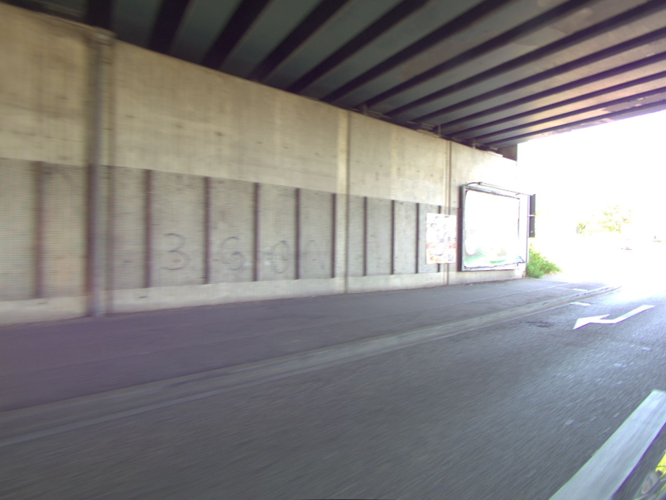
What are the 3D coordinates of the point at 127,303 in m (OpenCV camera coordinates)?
(-3.52, 0.88, 7.25)

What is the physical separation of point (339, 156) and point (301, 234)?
2.19 metres

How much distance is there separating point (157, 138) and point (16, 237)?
2626mm

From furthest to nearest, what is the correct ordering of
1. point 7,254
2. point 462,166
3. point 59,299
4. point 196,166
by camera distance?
point 462,166, point 196,166, point 59,299, point 7,254

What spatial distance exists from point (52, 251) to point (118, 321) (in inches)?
57.7

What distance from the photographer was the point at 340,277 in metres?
10.3

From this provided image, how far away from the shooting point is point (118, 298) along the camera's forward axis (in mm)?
7156

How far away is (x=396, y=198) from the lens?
11.4 meters

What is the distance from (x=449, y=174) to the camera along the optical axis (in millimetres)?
13065

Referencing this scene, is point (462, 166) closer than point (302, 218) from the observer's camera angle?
No

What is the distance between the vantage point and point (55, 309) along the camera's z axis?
6.60 meters

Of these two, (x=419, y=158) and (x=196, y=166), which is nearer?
(x=196, y=166)

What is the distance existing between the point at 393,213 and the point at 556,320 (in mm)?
4862

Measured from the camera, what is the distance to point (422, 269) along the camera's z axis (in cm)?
1225

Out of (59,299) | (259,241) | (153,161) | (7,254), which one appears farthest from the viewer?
(259,241)

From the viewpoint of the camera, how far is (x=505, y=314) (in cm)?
864

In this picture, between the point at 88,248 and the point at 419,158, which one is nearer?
the point at 88,248

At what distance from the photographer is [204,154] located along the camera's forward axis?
26.3 ft

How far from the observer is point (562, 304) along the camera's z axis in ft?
33.5

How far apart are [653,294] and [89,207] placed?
49.5 feet

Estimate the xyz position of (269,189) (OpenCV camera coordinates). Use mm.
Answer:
(-1351, -1255, 8936)

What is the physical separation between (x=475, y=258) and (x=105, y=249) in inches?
432

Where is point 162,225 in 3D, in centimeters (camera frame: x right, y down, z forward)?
(-308, -43, 758)
